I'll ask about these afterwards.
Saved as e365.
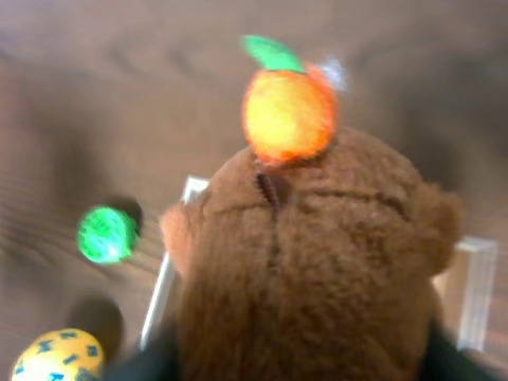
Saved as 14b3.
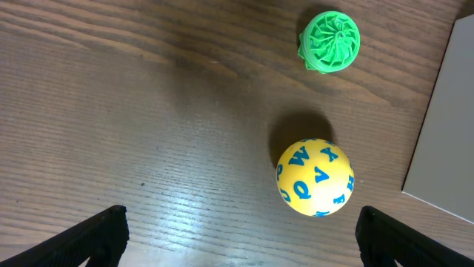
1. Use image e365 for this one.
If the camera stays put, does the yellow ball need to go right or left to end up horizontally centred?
right
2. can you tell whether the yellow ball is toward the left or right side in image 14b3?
right
